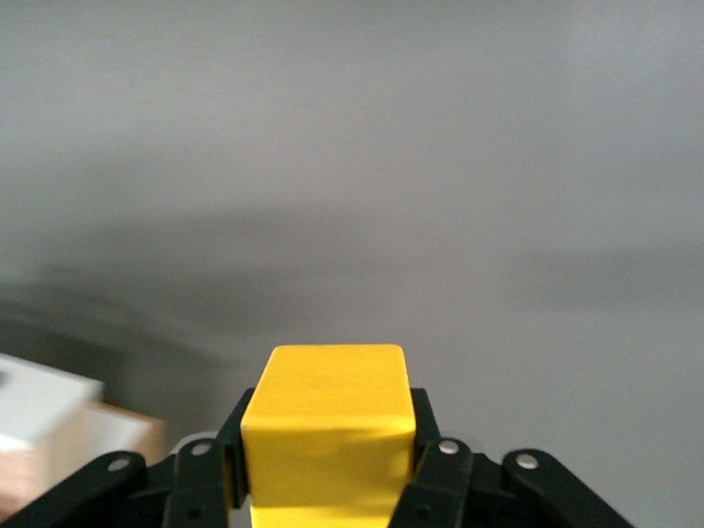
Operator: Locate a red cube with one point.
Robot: no red cube visible
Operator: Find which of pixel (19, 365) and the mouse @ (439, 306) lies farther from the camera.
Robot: not in the image
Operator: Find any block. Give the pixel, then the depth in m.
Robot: (328, 430), 0.12 meters
